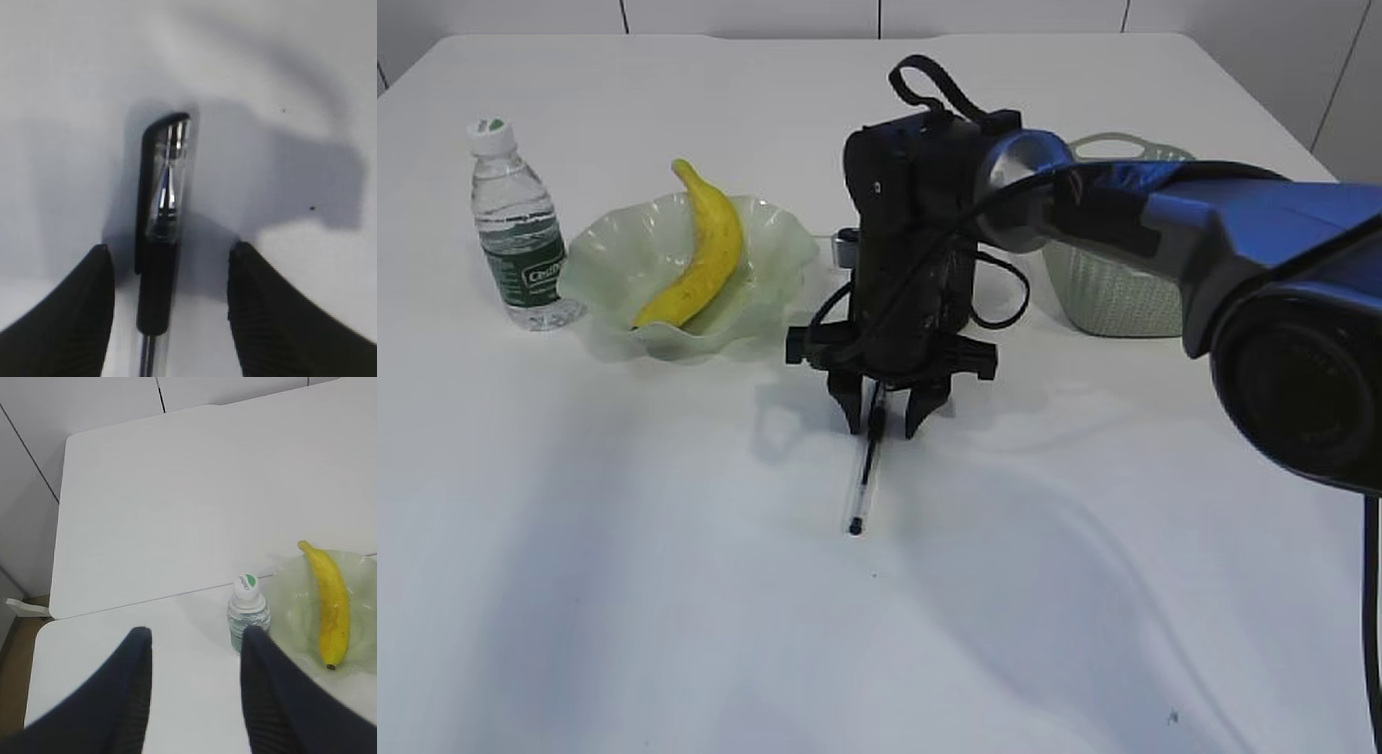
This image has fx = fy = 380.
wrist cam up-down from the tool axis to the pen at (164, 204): up: 1.9 centimetres
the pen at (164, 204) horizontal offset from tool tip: left: 0.1 centimetres
